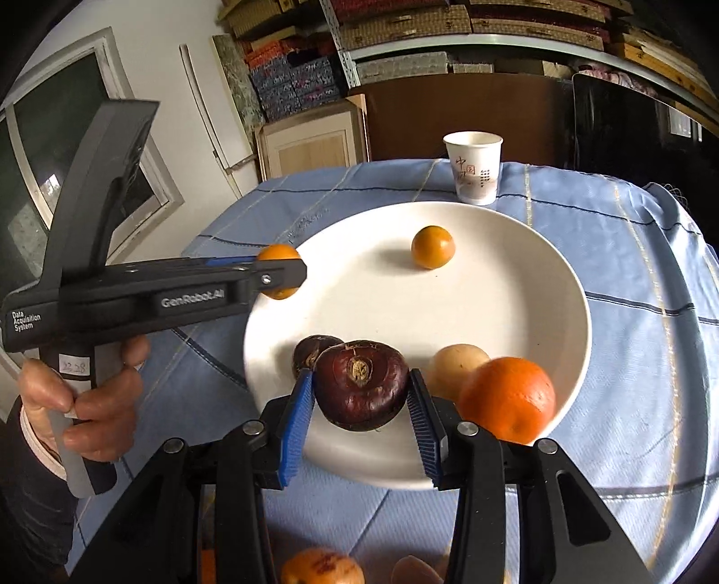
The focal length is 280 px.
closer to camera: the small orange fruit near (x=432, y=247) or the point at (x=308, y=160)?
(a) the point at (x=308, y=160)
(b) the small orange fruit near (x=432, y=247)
(b)
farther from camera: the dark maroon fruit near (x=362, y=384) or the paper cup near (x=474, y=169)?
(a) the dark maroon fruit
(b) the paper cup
(b)
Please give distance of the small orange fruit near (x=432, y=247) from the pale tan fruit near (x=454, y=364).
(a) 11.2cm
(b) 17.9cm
(a)
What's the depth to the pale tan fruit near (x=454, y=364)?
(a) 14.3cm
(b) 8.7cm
(a)
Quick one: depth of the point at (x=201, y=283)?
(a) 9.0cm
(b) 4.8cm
(a)
